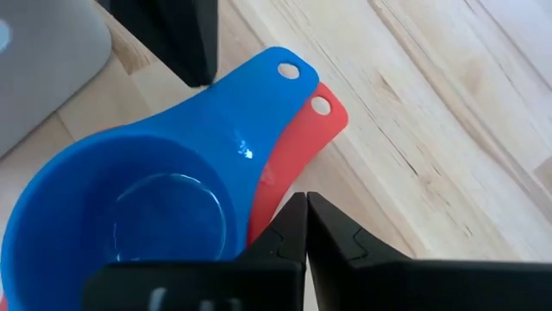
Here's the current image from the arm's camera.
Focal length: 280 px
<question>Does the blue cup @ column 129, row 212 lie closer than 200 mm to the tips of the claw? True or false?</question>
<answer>True</answer>
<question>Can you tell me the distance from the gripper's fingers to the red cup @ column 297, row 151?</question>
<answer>2.2 cm, roughly.</answer>
